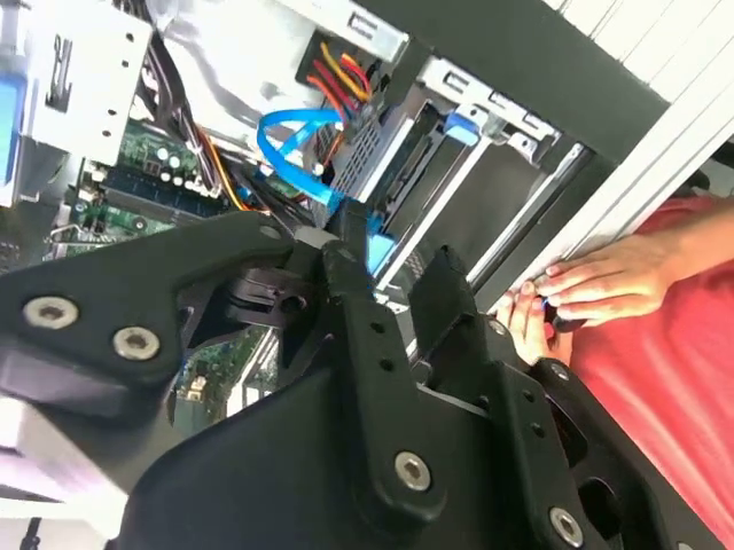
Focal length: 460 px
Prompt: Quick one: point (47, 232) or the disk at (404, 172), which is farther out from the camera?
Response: Point (47, 232) is farther.

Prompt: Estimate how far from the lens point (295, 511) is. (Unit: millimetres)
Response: It's about 61 millimetres away.

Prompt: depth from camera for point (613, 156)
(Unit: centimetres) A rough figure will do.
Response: 23 centimetres from the camera.

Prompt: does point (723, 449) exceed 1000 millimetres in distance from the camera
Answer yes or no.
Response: No.

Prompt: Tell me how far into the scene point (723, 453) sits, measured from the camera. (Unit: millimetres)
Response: 549 millimetres.

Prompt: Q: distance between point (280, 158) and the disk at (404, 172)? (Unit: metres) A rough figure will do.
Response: It's about 0.07 metres.

